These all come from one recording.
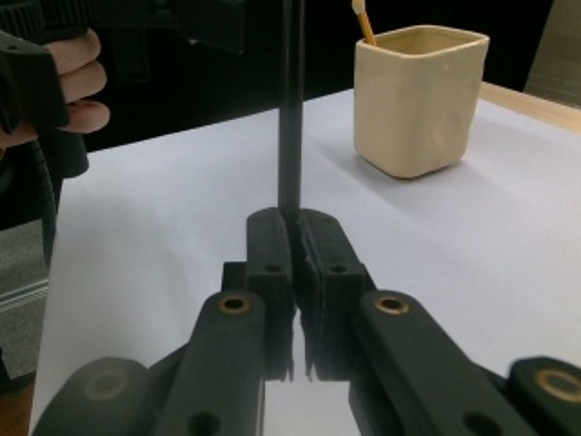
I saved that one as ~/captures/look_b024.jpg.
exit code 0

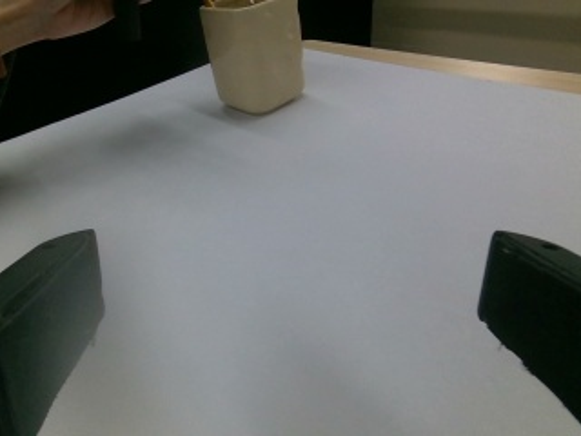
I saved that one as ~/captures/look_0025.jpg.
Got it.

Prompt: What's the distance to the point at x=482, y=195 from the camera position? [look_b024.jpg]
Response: Close to 33.6 cm.

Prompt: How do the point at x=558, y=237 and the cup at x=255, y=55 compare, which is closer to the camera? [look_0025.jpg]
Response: Pretty sure it's the point at x=558, y=237.

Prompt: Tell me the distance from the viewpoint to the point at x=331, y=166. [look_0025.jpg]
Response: That's 33.3 cm.

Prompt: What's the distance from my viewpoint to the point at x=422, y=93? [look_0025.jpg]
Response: I'd estimate 42.1 cm.

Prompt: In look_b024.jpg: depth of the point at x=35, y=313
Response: 119.8 cm from the camera.

